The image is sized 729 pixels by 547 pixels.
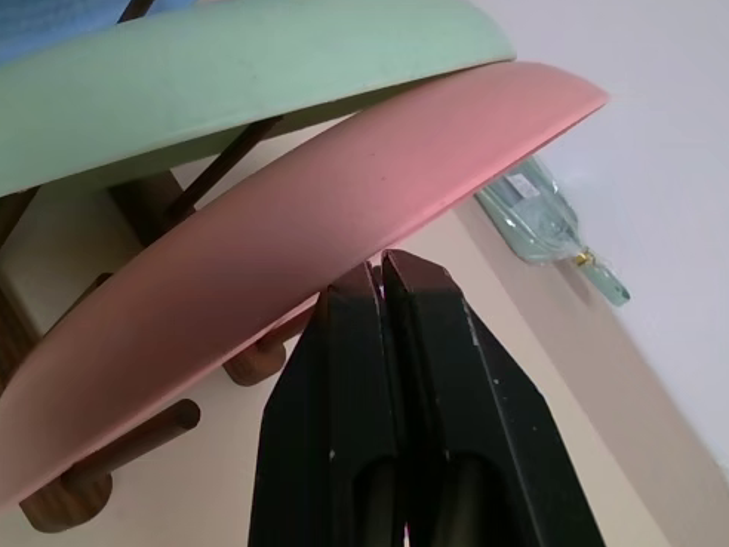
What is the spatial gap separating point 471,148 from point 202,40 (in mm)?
47

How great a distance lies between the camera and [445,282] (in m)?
0.084

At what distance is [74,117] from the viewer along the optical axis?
8.5 centimetres

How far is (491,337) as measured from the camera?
7.3cm

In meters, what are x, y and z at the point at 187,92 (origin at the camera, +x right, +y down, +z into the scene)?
(-0.027, -0.028, 0.087)

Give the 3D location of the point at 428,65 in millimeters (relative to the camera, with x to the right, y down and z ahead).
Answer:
(12, -38, 107)

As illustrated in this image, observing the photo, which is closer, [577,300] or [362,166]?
[362,166]

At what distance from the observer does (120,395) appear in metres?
0.086

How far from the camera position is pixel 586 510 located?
0.060 m

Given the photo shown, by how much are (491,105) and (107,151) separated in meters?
0.063

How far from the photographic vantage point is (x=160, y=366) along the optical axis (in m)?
0.084

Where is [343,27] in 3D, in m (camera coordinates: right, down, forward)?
(-0.004, -0.044, 0.102)

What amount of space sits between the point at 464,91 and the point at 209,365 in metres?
0.065

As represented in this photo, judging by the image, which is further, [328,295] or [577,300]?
[577,300]

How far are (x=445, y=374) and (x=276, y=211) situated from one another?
41mm

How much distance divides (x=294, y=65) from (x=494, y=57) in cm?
4.7

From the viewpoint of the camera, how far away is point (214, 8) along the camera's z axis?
10.1 cm

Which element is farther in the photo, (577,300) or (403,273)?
(577,300)

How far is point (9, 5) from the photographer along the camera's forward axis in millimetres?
195

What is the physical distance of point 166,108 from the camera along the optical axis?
85 millimetres
